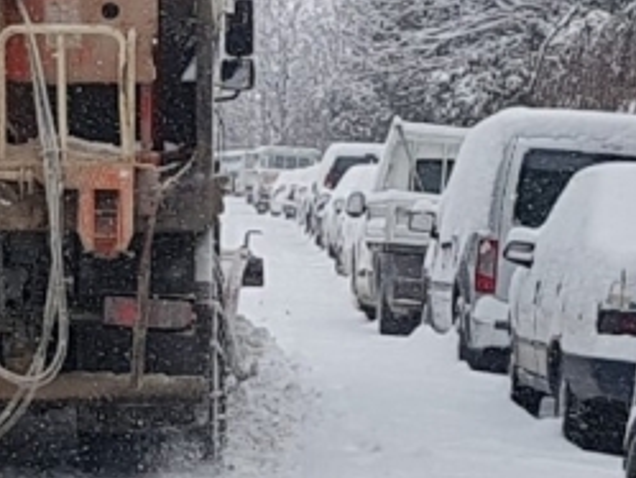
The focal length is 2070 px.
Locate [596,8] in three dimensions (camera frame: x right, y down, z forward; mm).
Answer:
(4800, -3965, 35740)

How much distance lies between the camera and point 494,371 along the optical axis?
54.6 ft

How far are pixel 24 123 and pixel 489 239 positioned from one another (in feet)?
20.9

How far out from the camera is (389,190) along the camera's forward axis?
22.9 meters

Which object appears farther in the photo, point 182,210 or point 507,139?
point 507,139

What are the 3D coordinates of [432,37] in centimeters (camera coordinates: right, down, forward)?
(240, -422, 4330)

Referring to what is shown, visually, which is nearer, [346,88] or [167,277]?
[167,277]

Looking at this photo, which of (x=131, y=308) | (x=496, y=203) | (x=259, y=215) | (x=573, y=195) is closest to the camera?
(x=131, y=308)

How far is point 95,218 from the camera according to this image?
9368 millimetres

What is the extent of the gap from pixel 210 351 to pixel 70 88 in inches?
58.3

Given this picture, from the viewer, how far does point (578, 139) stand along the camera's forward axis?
15.4m

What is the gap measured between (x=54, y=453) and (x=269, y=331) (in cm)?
901

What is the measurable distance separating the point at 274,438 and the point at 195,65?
9.25ft

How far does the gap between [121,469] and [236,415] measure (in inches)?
82.9

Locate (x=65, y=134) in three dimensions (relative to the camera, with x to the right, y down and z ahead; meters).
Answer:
(-1.14, -0.47, 9.28)

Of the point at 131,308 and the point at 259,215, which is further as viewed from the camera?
the point at 259,215

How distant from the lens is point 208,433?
35.7ft

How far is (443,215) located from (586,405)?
6.01 meters

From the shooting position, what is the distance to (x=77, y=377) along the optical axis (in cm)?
1000

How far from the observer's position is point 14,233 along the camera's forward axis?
9.91 meters

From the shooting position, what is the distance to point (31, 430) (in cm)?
1024

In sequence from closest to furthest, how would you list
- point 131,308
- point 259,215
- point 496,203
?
point 131,308, point 496,203, point 259,215

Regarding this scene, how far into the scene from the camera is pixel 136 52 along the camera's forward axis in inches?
386
